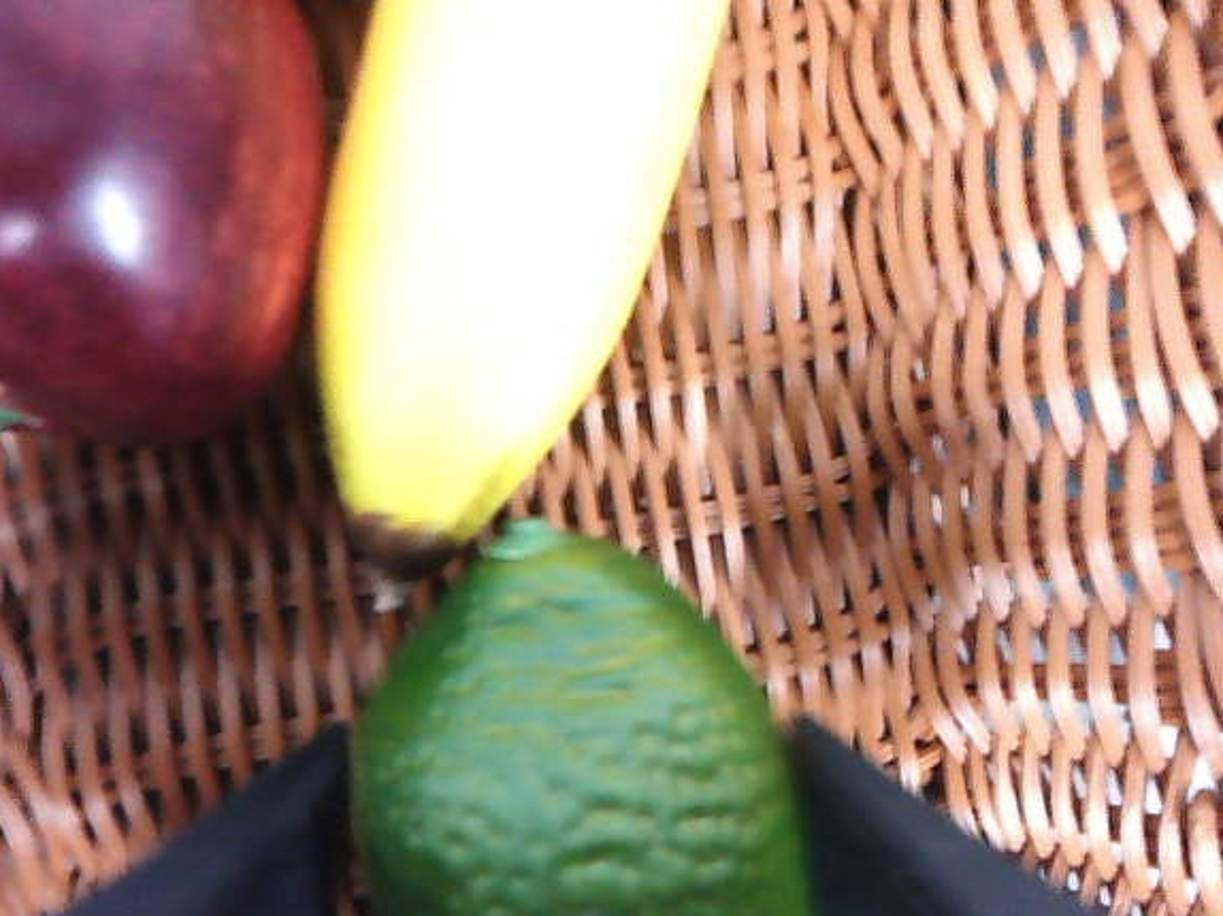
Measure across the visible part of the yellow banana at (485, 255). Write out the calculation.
True span ≈ 3.7 cm
Endpoints: (326, 217), (641, 293)
Apparent span = √((641 − 326)² + (293 − 217)²) = 324 px
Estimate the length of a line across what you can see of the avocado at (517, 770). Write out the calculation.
True span ≈ 4.4 cm
Endpoints: (352, 770), (787, 770)
Apparent span = 787 − 352 = 435 px
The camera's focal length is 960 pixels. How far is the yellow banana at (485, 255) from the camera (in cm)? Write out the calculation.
Depth = focal length × true span ÷ apparent span = 960 × 3.7 ÷ 324 = 11.0 cm
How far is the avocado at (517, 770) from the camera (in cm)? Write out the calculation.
Depth = focal length × true span ÷ apparent span = 960 × 4.4 ÷ 435 = 9.7 cm
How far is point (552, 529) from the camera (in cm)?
11.3
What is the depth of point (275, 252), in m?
0.104
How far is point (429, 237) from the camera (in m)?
0.103
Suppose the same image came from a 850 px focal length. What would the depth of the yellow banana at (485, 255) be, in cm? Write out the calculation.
Depth = focal length × true span ÷ apparent span = 850 × 3.7 ÷ 324 = 9.7 cm
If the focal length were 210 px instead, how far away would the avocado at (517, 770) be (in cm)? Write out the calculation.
Depth = focal length × true span ÷ apparent span = 210 × 4.4 ÷ 435 = 2.1 cm
